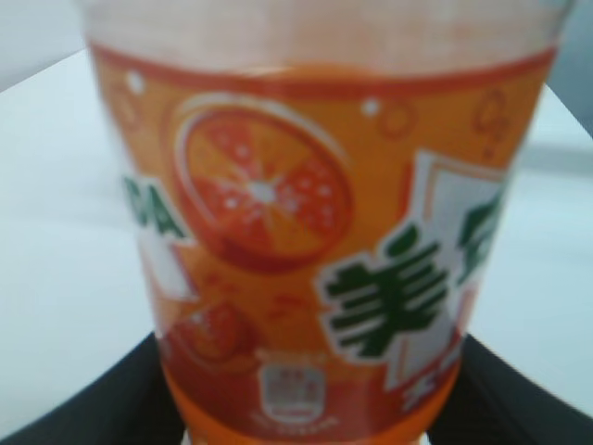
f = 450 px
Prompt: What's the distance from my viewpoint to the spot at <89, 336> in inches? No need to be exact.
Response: 8

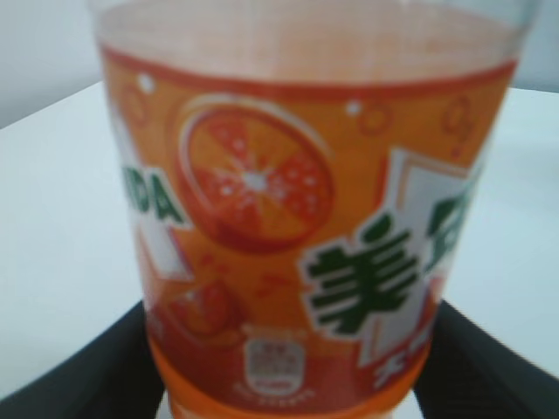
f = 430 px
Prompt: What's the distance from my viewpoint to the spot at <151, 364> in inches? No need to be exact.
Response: 4

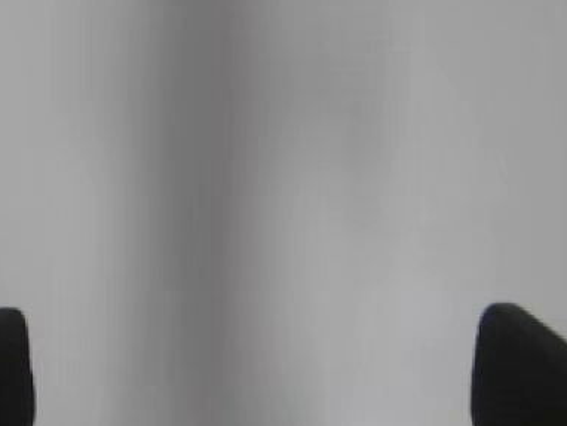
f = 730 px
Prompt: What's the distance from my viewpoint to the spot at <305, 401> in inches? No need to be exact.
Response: 13

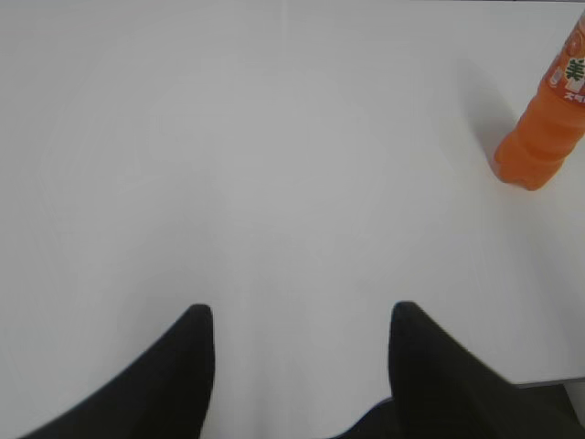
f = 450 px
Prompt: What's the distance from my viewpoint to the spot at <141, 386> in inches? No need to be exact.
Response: 3

